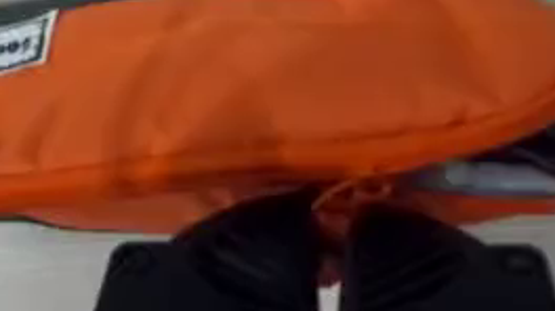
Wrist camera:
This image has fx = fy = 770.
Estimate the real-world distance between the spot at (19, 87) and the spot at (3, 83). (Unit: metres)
Just about 0.008 m.
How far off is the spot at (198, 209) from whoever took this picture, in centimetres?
21.5 cm.
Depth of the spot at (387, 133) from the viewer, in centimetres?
I'd estimate 19.8 cm.
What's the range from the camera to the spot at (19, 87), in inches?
The depth is 8.8 in.
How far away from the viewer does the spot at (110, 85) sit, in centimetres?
20.8 cm.
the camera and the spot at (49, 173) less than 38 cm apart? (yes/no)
Yes.
